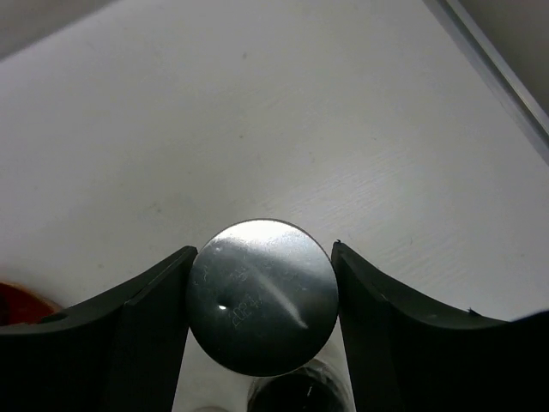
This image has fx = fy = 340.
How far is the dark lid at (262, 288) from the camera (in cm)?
11.2
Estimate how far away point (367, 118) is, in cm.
31.5
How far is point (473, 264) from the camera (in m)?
0.283
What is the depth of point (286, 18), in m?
0.342
